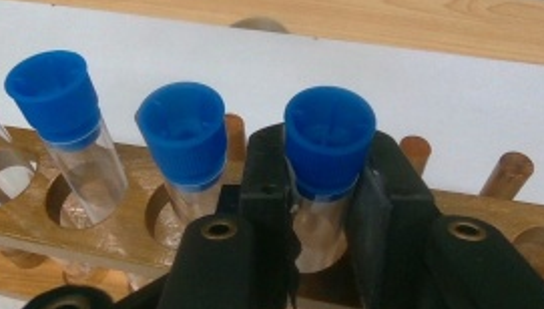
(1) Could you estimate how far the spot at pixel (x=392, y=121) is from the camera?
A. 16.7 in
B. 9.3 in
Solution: B. 9.3 in
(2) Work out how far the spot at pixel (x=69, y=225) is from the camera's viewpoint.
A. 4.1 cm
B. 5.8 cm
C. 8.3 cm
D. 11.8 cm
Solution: D. 11.8 cm
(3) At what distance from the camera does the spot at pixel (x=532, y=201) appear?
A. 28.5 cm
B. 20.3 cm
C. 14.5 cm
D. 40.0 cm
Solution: B. 20.3 cm
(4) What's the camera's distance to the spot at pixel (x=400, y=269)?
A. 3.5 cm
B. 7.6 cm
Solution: B. 7.6 cm
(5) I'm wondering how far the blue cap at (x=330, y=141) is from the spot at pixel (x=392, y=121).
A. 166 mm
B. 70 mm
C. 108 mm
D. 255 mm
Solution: A. 166 mm
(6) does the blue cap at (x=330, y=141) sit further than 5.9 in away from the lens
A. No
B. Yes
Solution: A. No
